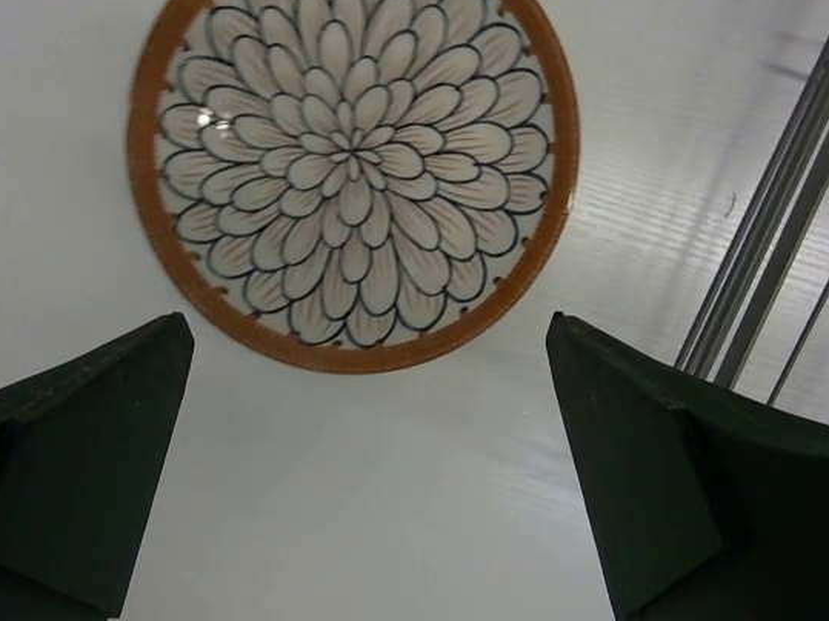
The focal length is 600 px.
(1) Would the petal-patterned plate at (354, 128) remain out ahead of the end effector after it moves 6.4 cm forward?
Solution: Yep
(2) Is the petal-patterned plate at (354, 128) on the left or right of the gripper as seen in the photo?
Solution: left
